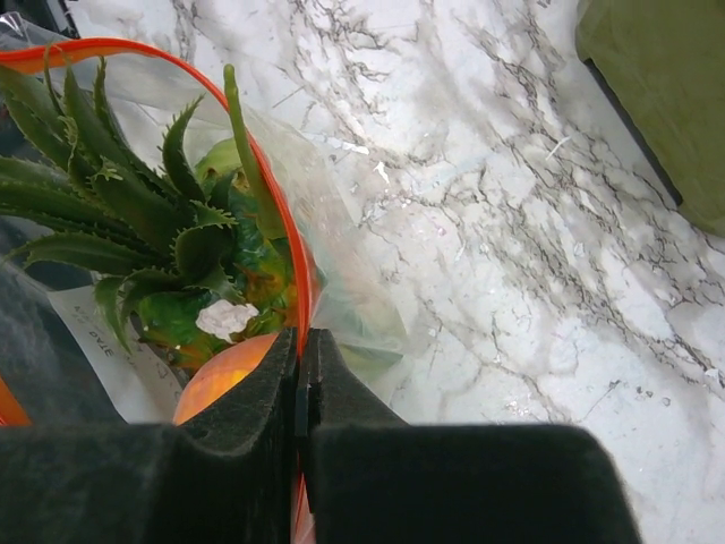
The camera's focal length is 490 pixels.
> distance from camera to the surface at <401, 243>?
It's roughly 38.0 centimetres from the lens.
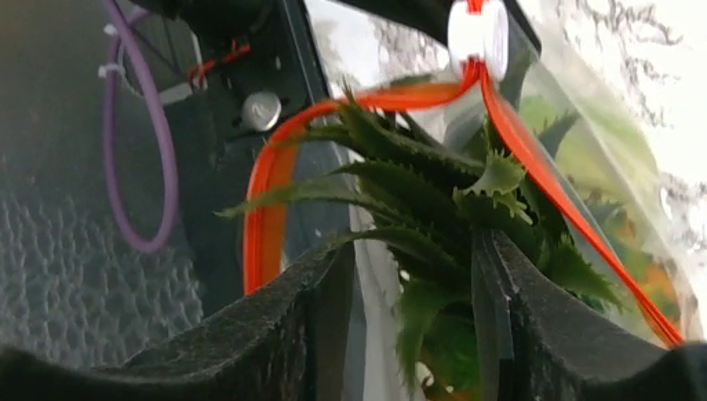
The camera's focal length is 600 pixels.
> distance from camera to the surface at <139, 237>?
It's roughly 42.5 centimetres from the lens.
